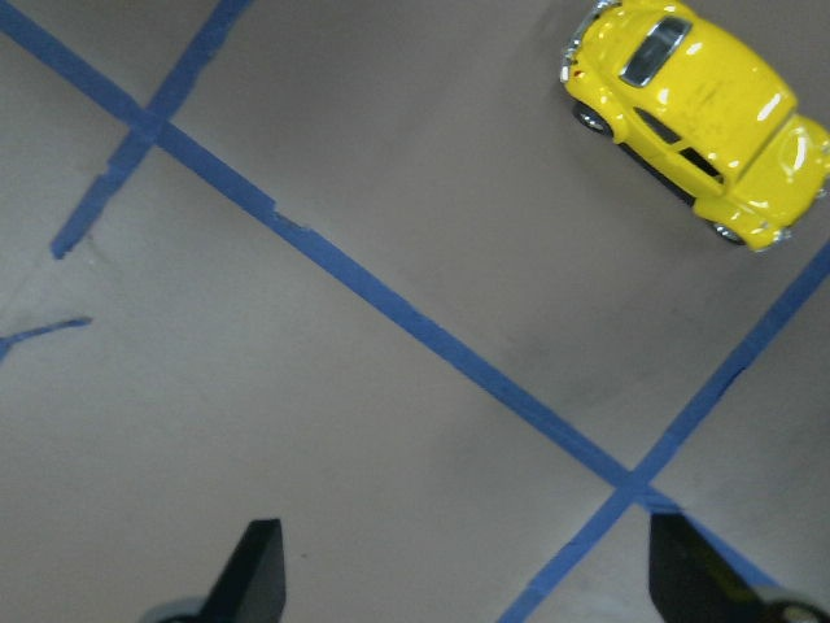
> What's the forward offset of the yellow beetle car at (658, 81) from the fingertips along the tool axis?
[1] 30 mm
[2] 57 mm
[2]
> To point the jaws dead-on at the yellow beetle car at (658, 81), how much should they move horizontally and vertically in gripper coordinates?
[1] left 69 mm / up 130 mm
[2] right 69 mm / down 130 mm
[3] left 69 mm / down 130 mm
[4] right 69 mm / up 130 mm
[4]
